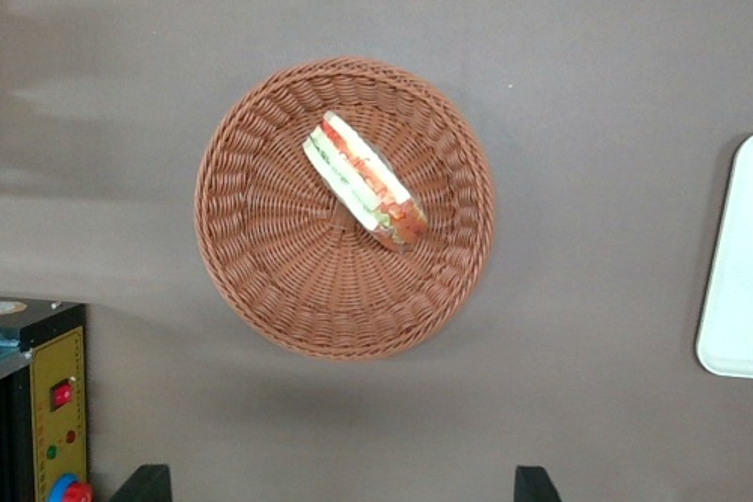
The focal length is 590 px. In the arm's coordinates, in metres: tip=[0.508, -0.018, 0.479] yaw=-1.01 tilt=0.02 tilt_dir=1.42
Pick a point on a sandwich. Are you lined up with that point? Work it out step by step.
Sandwich: pixel (365, 181)
Going straight down, the gripper lands at: (385, 271)
Offset right in the picture: about -0.014 m
Offset up in the picture: about 0.093 m
Picture right, in the arm's axes = (cos(yaw), sin(yaw)) = (cos(-1.01), sin(-1.01)) = (0.532, -0.847)
Picture up, in the arm's axes = (-sin(yaw), cos(yaw)) = (0.847, 0.532)
Move = offset right * picture right + offset up * picture up = -0.014 * (0.532, -0.847) + 0.093 * (0.847, 0.532) = (0.071, 0.061) m
Goal = tip + move = (0.508, -0.018) + (0.071, 0.061) = (0.579, 0.043) m
Distance to move = sqrt(0.071^2 + 0.061^2) = 0.094 m
Lined up (within 0.02 m)? 0.094 >= 0.02, so no
